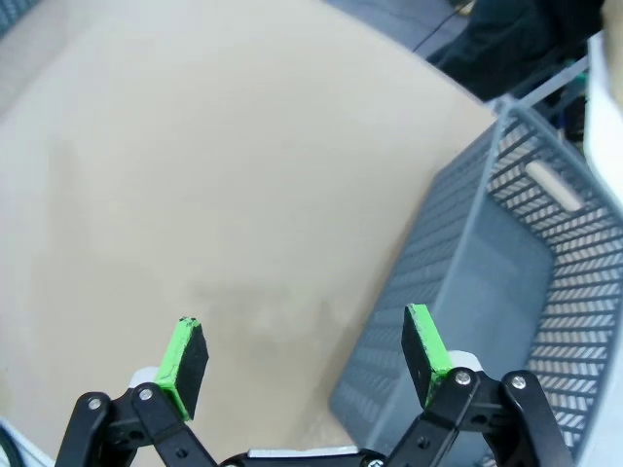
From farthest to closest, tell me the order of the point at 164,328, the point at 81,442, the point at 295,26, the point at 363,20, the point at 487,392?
the point at 363,20
the point at 295,26
the point at 164,328
the point at 487,392
the point at 81,442

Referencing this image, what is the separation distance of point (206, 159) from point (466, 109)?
1.029 feet

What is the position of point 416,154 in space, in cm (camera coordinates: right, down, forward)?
(11.2, -9.4, 36.1)

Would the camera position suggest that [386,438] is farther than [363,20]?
No

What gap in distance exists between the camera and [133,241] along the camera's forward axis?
0.285m

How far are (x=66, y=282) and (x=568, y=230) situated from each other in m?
0.523

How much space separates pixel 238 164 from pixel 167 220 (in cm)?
8.2

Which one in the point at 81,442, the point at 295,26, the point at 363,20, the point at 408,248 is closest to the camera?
the point at 81,442

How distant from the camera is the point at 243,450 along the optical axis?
0.270 m

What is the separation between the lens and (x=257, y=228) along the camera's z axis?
31.1 cm

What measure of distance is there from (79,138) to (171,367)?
30.0cm

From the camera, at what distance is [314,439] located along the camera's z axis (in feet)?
0.934

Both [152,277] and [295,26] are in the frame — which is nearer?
[152,277]

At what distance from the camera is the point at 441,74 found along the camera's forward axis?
0.395m

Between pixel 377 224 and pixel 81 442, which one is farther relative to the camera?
pixel 377 224

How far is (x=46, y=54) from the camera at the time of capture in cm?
29.3

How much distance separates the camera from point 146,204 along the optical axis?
0.293 meters

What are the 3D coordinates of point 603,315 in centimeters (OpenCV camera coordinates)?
(29.6, 7.4, 26.6)

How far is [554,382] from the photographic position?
0.285m

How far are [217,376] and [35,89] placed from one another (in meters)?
0.368

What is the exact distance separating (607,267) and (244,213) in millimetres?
385

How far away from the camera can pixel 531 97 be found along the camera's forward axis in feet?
4.744

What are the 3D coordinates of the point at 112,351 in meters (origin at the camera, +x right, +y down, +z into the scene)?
(-0.171, 0.094, 0.263)
